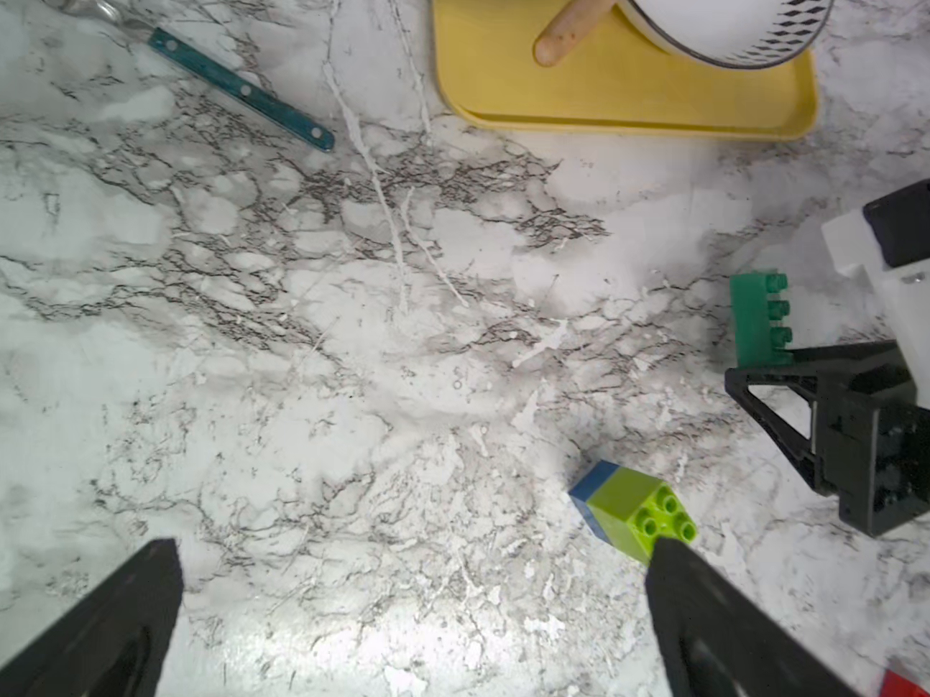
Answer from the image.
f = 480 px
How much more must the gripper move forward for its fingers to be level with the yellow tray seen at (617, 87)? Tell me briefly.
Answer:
11.8 in in the pointing direction.
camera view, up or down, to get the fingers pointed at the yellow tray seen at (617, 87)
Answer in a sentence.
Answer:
Go up to aim at the yellow tray seen at (617, 87).
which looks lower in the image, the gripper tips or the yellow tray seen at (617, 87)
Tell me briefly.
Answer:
The gripper tips are lower in the image.
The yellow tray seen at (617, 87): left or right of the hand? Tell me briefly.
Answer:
Should be right.
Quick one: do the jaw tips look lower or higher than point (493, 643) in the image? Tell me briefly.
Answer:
In the image, the jaw tips appear higher than point (493, 643).
